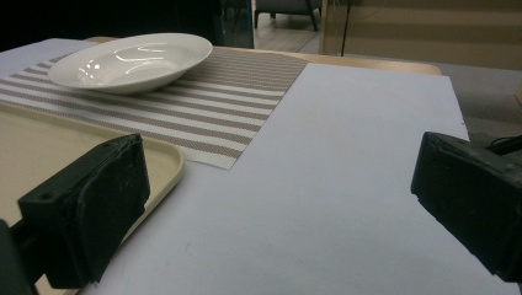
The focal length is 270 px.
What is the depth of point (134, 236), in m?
0.18
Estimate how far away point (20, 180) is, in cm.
22.3
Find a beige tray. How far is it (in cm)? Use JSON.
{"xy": [46, 139], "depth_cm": 27.0}
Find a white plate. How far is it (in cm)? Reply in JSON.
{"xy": [129, 65], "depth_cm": 41.6}
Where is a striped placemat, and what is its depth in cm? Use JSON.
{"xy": [206, 113], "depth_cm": 30.3}
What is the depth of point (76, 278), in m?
0.06
